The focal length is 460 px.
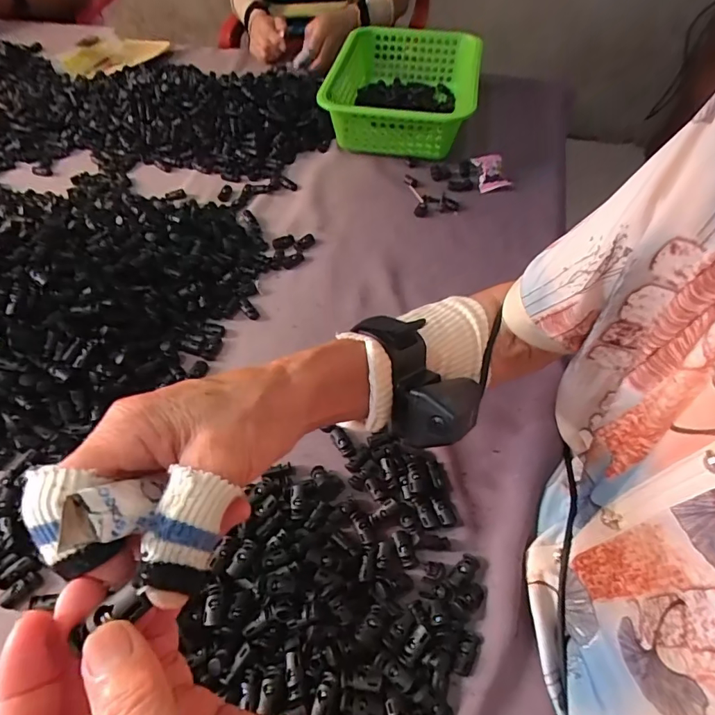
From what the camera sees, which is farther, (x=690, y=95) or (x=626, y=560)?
(x=690, y=95)

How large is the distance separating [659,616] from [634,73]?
170.1cm

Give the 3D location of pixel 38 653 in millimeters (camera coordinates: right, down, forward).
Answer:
(-103, 96, 146)

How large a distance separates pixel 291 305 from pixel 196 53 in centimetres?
71.6

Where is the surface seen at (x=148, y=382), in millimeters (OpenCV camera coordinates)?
(-208, 25, 453)

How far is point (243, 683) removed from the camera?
30.0 centimetres

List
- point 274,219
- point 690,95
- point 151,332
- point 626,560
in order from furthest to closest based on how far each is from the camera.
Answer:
point 690,95
point 274,219
point 151,332
point 626,560

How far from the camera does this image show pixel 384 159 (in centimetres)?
70.3

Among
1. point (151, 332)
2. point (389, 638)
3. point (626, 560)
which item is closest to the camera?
point (626, 560)

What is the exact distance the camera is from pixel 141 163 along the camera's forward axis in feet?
2.28

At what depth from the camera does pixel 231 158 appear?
27.08 inches

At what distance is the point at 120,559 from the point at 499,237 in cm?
57.5

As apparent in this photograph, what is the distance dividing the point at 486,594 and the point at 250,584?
17.6 centimetres

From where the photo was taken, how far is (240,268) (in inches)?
21.53

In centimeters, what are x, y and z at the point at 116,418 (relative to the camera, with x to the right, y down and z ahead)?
(-9.5, 2.4, 17.9)

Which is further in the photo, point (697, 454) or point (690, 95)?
point (690, 95)

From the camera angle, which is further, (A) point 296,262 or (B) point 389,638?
(A) point 296,262

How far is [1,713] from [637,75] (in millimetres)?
1884

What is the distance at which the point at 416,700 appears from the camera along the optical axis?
300 millimetres

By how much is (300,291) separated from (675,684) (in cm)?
45.3

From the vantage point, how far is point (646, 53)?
1.40 meters

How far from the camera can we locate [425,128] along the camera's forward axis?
24.98 inches

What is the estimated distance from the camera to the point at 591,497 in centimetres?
32.3
